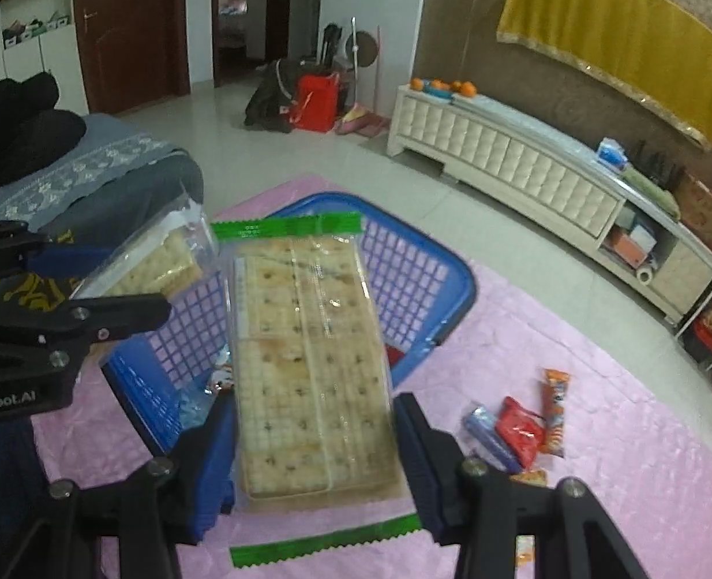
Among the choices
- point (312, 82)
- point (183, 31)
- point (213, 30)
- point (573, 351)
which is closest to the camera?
point (573, 351)

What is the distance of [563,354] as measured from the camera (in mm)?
397

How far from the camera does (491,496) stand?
2.53 inches

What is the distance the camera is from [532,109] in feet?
4.72

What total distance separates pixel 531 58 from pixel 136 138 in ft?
5.52

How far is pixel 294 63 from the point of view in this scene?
63.22 inches

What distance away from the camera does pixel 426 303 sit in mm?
317

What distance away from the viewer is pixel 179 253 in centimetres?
14.4

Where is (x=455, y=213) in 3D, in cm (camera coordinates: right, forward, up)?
(41.3, 139.9, 31.1)

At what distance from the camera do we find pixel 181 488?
0.07 metres

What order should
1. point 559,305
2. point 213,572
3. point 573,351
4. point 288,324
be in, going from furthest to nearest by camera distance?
point 559,305, point 573,351, point 213,572, point 288,324

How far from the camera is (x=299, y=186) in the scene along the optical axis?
0.57m

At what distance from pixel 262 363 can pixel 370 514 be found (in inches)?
2.47

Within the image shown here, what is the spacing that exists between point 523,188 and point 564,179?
0.20 meters

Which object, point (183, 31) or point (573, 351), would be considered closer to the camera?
point (573, 351)

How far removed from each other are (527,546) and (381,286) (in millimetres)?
284

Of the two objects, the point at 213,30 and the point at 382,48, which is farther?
the point at 213,30

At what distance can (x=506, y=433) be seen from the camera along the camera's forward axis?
0.28 meters

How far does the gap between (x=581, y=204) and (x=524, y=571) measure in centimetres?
143.9

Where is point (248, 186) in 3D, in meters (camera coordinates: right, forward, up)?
(-0.430, 1.364, 0.427)

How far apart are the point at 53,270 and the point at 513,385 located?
0.41 metres

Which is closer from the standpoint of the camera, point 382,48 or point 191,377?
point 191,377

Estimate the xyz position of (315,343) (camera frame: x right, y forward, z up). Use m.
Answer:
(-0.014, 0.122, -0.019)
